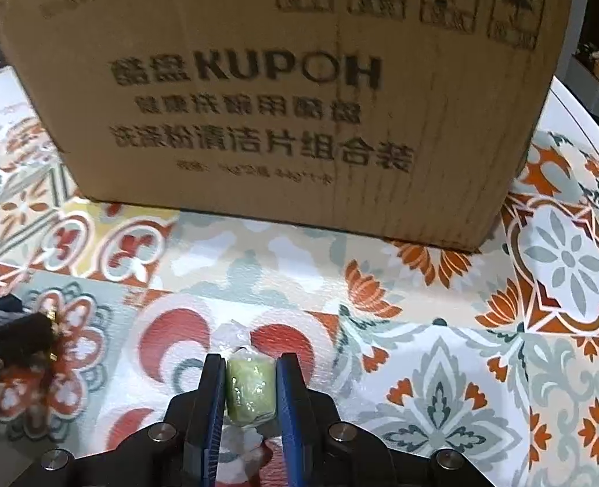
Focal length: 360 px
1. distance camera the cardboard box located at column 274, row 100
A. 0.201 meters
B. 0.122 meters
B
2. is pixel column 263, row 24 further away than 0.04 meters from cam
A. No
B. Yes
B
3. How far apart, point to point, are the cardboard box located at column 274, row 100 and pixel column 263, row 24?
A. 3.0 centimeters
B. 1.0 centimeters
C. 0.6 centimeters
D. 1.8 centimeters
A
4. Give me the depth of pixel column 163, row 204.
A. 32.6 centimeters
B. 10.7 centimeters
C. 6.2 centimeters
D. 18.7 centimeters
D
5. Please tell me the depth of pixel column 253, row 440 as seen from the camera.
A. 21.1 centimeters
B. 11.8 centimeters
B
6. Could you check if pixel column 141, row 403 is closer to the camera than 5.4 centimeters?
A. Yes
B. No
B
